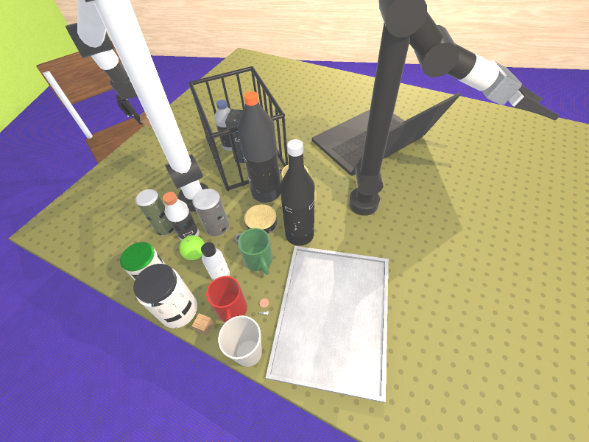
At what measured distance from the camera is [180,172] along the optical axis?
0.81 m

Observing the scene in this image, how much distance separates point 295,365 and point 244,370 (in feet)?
0.35

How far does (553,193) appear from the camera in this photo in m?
0.91

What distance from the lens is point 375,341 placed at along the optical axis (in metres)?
0.68

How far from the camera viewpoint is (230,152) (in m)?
1.06

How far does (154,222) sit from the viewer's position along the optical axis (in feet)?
2.69

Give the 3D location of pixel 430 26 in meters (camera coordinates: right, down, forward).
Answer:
(0.222, -0.318, 0.529)

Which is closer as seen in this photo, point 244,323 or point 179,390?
point 244,323

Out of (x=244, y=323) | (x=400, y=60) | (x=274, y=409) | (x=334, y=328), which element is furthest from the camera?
(x=274, y=409)

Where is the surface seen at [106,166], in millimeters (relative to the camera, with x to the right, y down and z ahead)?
(-607, -177, 1047)

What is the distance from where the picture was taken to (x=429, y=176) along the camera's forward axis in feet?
3.16

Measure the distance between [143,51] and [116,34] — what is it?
0.159 ft

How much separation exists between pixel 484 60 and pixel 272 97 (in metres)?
0.50

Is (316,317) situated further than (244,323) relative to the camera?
Yes

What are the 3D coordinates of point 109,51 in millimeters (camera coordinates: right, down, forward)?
(-444, -407, 777)

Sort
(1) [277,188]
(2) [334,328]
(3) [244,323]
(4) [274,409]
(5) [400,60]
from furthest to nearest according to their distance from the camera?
(4) [274,409] → (1) [277,188] → (2) [334,328] → (3) [244,323] → (5) [400,60]

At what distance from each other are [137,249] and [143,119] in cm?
49.1

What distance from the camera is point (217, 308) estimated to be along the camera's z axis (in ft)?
2.15

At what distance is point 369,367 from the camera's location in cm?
65.5

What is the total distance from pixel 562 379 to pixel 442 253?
1.064ft

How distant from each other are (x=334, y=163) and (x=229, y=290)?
51.0 centimetres

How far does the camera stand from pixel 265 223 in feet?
2.76

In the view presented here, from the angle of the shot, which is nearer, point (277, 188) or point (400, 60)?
point (400, 60)
